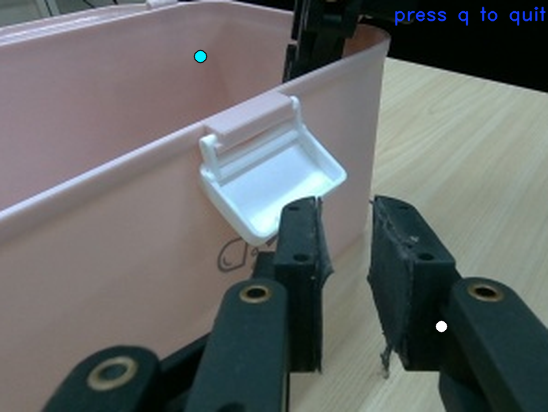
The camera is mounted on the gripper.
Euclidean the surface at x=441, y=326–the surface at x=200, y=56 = 11 inches
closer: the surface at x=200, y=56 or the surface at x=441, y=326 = the surface at x=441, y=326
